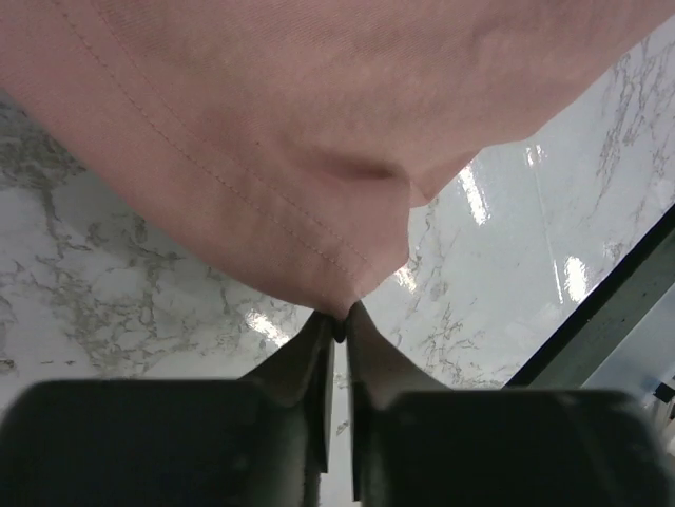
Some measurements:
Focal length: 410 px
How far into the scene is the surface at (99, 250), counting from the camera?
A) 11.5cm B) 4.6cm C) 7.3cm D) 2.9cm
A

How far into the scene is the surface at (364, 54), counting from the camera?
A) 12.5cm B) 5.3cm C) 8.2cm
A

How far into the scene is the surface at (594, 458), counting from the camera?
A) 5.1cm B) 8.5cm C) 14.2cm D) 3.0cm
D

